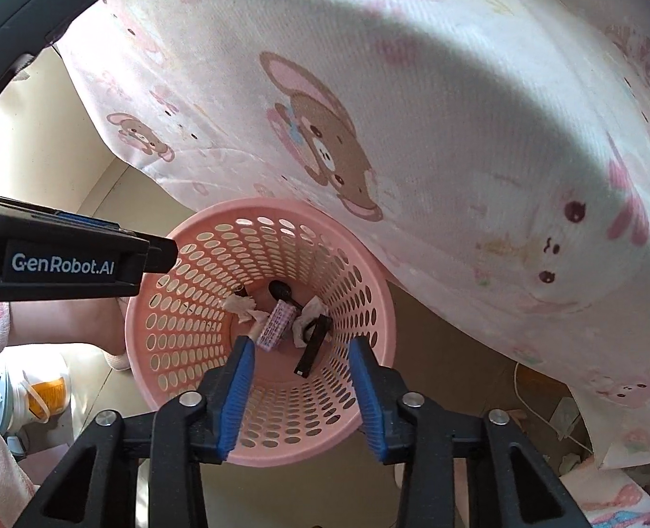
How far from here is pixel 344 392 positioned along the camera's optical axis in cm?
27.5

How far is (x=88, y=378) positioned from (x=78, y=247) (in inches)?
22.80

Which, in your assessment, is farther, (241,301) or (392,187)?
(241,301)

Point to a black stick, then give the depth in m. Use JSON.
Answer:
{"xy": [313, 346], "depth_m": 0.428}

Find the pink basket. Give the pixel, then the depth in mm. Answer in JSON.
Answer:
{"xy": [188, 329], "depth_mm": 325}

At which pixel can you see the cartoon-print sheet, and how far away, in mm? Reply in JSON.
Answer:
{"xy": [398, 114], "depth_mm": 69}

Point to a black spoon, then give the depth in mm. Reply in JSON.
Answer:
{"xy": [279, 291], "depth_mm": 445}

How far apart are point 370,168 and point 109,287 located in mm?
96

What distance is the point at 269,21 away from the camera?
0.199 feet

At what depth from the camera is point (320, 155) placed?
12.0 centimetres

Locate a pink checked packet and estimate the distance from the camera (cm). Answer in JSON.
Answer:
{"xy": [275, 326], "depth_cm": 39.4}

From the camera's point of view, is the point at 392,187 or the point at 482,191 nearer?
the point at 482,191

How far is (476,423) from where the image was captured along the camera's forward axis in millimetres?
69

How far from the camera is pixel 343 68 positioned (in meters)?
0.065

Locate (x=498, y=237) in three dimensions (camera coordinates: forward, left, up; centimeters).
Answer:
(8.4, -5.7, 0.9)

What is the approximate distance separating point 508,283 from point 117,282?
0.450 ft

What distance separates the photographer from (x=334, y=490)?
37.7 cm

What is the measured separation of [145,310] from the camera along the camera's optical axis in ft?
0.793

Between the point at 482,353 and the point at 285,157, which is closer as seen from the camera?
the point at 285,157

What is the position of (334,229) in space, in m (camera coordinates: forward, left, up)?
(0.252, -0.009, 0.030)

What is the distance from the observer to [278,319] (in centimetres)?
39.7

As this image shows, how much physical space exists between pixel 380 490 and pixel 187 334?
40.1 cm
